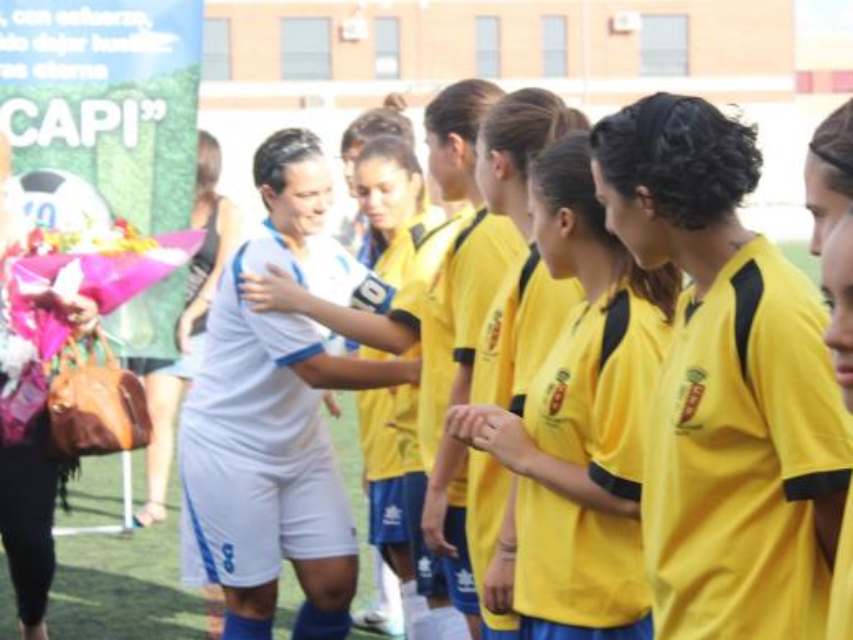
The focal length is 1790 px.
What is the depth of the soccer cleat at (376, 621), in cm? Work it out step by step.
Opposite edges: (352, 621), (399, 632)
Actual span ≈ 18.3 cm
Apparent span = √((399 − 352)² + (632 − 621)²) = 48 px
Depth = focal length × actual span ÷ apparent span = 1790 × 18.3 ÷ 48 = 682.4 cm
